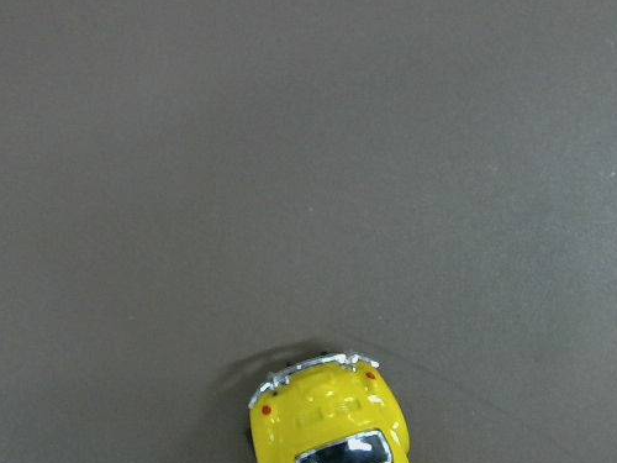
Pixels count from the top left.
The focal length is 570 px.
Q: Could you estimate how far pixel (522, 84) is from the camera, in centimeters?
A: 19.5 cm
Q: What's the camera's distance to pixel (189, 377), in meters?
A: 0.178 m
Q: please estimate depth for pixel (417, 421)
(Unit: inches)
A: 7.6 in
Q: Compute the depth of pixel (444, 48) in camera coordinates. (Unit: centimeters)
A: 18.9 cm
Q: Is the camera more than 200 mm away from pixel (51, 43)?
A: No
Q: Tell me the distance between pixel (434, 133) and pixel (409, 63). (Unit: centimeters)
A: 2.4 cm
